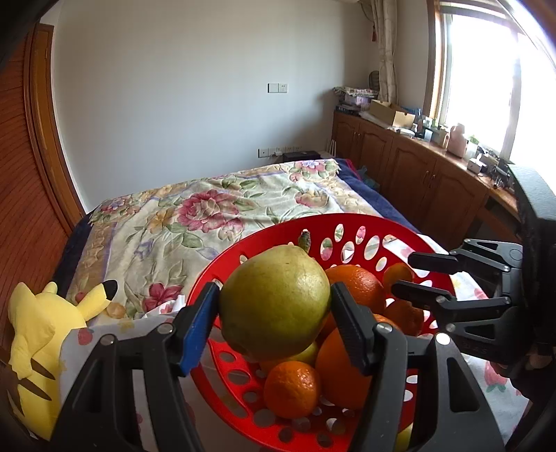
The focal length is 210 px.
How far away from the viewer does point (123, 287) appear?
0.536 m

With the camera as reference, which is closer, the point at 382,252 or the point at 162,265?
the point at 382,252

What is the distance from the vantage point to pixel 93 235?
2.193 feet

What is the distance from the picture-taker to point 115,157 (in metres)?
1.356

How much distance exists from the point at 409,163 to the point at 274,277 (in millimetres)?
1517

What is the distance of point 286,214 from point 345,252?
620 mm

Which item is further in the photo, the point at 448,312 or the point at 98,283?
the point at 98,283

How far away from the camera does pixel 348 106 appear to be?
1631mm

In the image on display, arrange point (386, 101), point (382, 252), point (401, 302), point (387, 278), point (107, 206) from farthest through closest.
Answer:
point (386, 101) > point (107, 206) > point (382, 252) > point (387, 278) > point (401, 302)

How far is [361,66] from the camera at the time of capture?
1533mm

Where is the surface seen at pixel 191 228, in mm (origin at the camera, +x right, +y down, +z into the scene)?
(-328, -9, 781)

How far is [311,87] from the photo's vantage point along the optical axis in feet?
5.200

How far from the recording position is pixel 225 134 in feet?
5.395

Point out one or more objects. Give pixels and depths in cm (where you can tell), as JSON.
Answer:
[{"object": "yellow plush toy", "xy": [31, 330]}, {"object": "floral bedspread", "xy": [209, 209], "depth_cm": 87.1}, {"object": "red perforated basket", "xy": [348, 220], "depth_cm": 24.3}, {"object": "yellow-green pear", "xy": [275, 306], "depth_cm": 8.9}]

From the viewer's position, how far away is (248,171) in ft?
3.647

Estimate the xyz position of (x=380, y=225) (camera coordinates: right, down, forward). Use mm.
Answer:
(121, -6, 228)

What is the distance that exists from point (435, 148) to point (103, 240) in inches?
74.68

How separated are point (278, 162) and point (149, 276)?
1638 mm
